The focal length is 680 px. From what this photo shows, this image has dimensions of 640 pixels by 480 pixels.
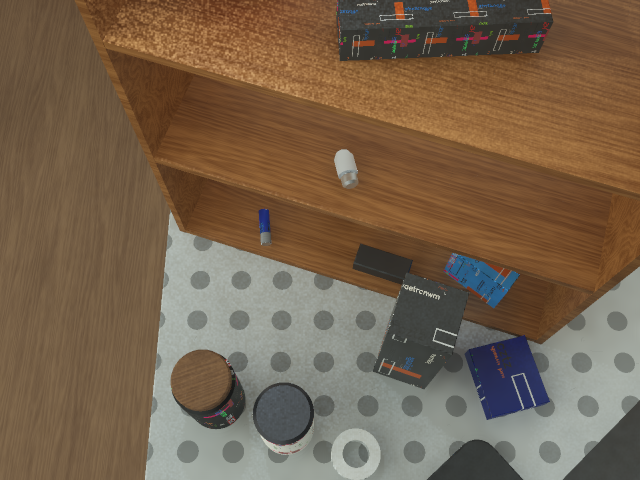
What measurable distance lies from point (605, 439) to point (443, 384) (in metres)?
0.221

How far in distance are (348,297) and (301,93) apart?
410 mm

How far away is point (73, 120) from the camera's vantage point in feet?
6.926

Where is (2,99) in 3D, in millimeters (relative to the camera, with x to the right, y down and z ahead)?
(-996, -441, 2139)

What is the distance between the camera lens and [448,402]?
33.71 inches

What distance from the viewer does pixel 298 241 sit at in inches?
36.56

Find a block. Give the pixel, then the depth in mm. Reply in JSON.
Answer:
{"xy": [381, 264], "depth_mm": 891}

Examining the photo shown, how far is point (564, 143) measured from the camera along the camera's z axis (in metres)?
0.535

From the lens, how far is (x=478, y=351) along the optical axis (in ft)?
2.803

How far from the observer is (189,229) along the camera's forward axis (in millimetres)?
934

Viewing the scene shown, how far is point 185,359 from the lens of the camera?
730mm

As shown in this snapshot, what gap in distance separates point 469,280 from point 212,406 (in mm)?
368

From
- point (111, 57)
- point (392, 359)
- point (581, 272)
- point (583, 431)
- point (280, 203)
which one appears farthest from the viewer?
point (280, 203)

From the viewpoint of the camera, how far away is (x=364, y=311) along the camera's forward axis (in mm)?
901

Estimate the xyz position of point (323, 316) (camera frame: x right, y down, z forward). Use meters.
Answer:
(0.005, 0.101, 0.898)

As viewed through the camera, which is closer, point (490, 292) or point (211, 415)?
point (211, 415)

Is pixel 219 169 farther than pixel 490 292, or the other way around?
pixel 490 292

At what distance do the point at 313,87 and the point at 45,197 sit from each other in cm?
166.2
